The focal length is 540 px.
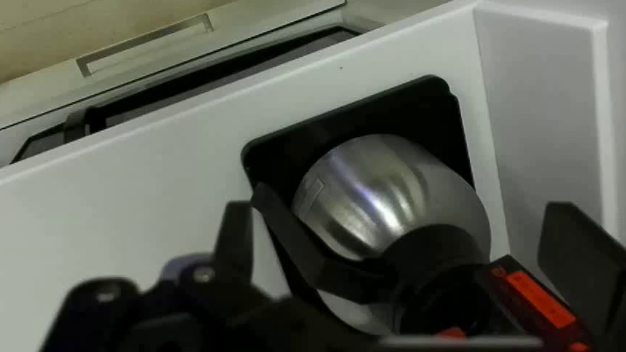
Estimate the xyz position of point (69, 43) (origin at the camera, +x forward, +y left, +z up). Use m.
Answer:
(1.257, 0.584, 0.319)

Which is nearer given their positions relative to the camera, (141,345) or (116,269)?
(141,345)

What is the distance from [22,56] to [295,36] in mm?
731

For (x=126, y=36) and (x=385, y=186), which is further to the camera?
(x=126, y=36)

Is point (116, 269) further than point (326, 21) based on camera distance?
No

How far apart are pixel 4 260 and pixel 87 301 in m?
0.465

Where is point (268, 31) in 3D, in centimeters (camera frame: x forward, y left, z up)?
(91.5, 7.8, 25.0)

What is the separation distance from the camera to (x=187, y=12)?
1.304m

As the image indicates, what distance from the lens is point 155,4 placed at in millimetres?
1278

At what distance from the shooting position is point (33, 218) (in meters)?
0.485

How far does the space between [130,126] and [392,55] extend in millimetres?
256

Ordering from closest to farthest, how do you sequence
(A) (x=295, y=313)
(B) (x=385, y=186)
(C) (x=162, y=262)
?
1. (A) (x=295, y=313)
2. (B) (x=385, y=186)
3. (C) (x=162, y=262)

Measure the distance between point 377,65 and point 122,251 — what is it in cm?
30.8

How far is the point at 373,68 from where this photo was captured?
51.7cm

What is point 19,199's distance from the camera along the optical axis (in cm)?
47.5

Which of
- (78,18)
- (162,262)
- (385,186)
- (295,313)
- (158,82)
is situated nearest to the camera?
(295,313)

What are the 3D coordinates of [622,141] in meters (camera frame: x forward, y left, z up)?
(0.470, -0.266, 0.030)

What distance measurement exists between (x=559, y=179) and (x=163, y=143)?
0.387m

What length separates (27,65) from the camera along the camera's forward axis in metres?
1.250

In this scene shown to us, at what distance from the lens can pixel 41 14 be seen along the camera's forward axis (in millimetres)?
1218

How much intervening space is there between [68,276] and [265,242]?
194 mm

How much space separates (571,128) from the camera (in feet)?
1.640

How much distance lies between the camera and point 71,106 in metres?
0.857
